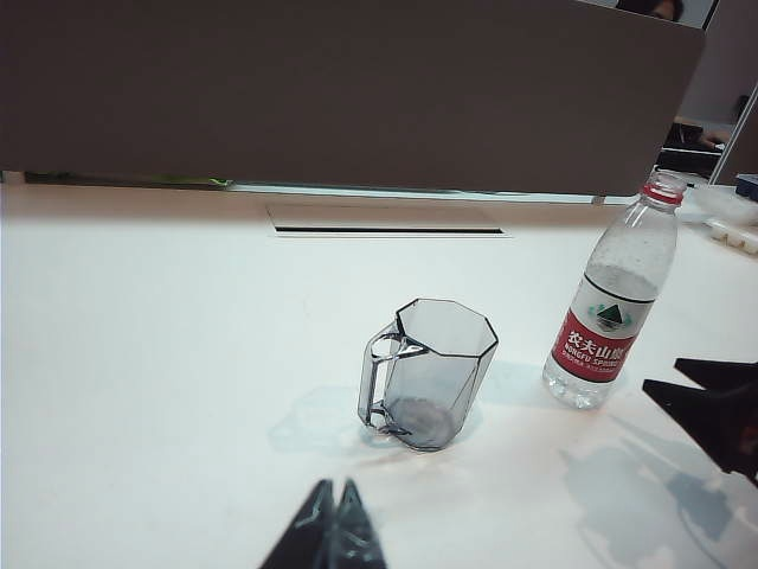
Figure out whether the bottle lies left or right of the hand.
right
Please report the distance between the fingertips and the mug.
approximately 14.1 inches
The bottle: how far in front of the fingers, along the direction the hand points?
approximately 13.7 inches
